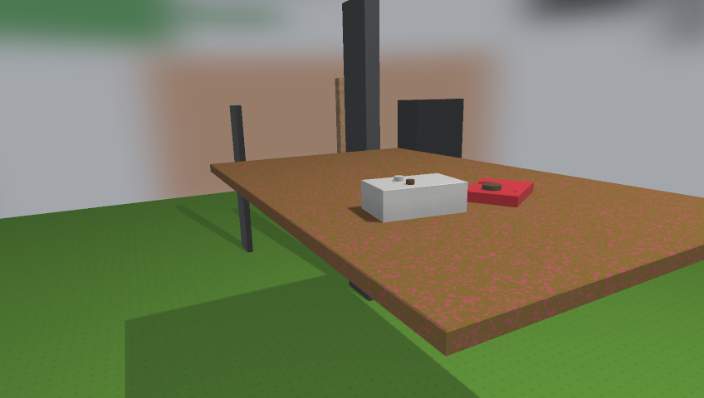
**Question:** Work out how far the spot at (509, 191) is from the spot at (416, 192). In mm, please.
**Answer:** ~240 mm

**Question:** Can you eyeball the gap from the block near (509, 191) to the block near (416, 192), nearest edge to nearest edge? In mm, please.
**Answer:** ~41 mm

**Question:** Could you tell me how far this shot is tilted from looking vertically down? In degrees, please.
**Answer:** ~77°

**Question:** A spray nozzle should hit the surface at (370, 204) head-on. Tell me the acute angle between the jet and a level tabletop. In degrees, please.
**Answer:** ~0°

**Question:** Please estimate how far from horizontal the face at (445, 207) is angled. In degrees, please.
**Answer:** ~90°

